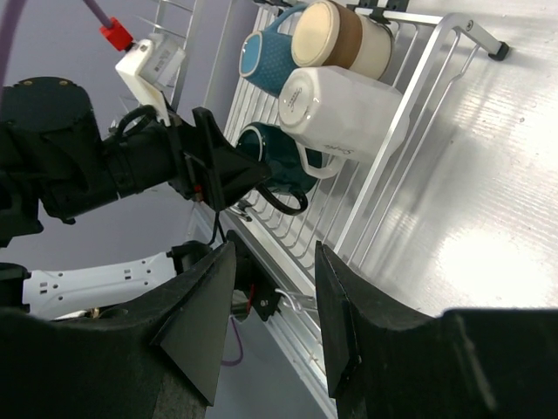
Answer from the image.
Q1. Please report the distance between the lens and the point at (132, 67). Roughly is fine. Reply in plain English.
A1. The point at (132, 67) lies at roughly 28 cm from the camera.

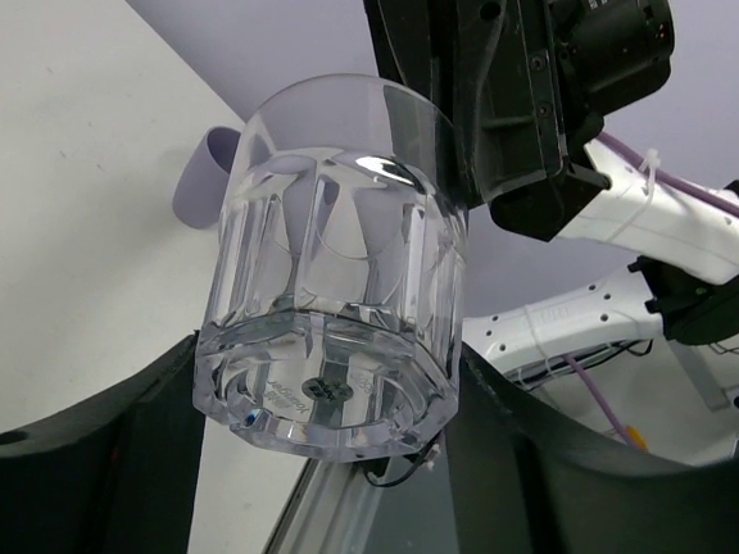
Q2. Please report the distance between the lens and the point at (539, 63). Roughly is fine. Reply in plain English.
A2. The point at (539, 63) lies at roughly 20 cm from the camera.

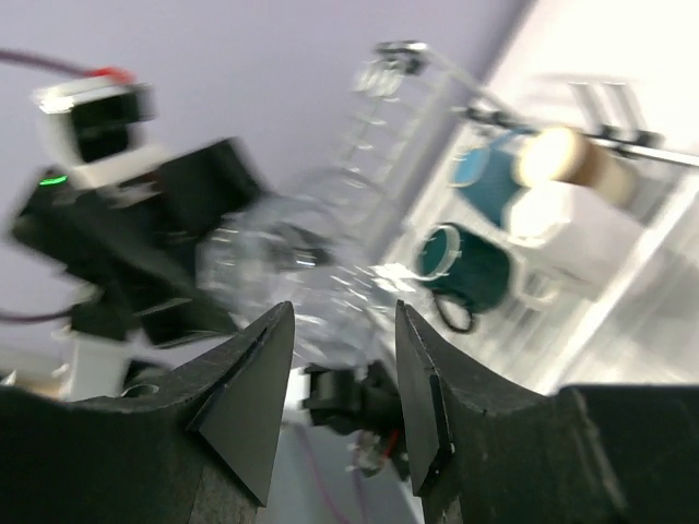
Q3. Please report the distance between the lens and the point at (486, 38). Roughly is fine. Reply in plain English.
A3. The point at (486, 38) lies at roughly 78 cm from the camera.

